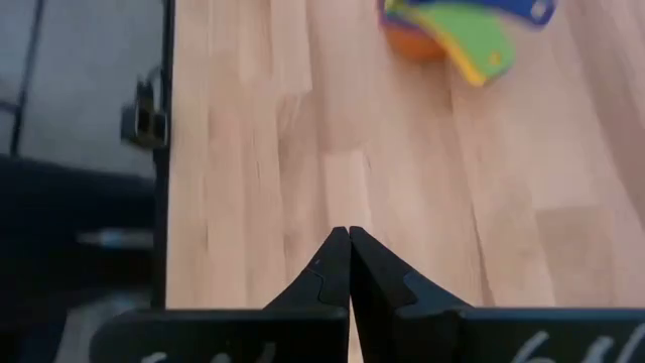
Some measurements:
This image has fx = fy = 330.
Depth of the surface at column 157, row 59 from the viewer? 0.457m or so.
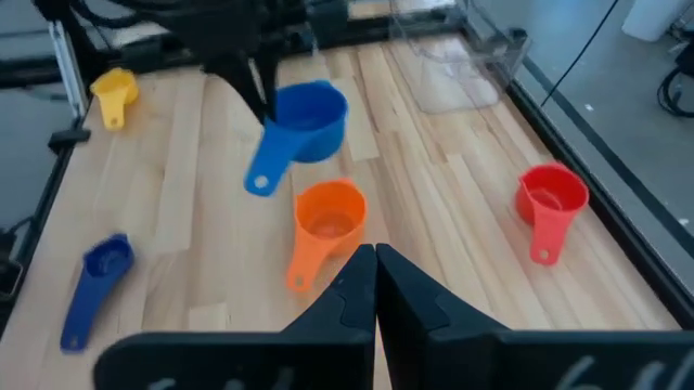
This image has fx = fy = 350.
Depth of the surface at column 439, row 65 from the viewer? 0.507m or so.
